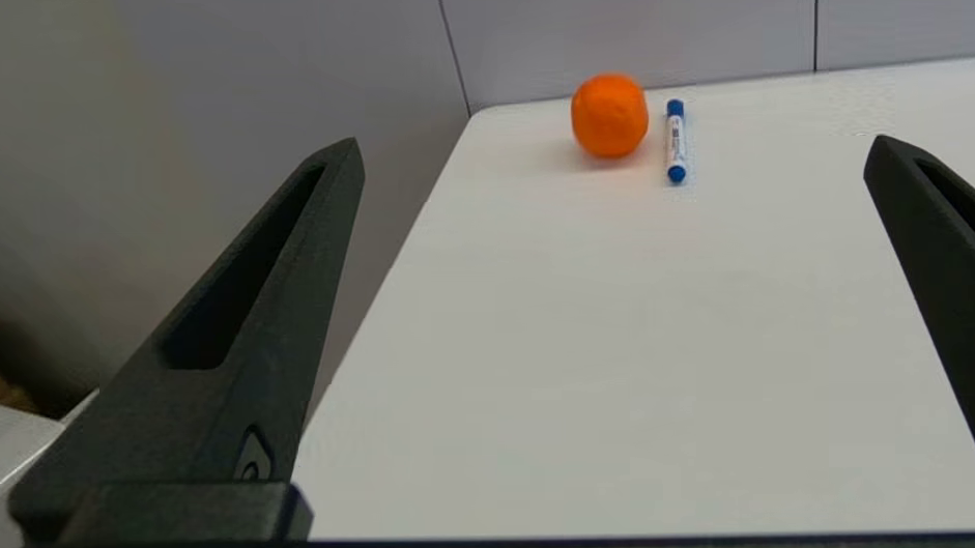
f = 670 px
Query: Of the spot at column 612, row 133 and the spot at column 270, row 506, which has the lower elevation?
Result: the spot at column 612, row 133
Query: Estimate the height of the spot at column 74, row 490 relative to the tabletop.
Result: 0.268 metres
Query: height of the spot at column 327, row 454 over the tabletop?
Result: 0.000 metres
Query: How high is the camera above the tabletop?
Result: 0.314 metres
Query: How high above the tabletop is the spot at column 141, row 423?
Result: 0.267 metres
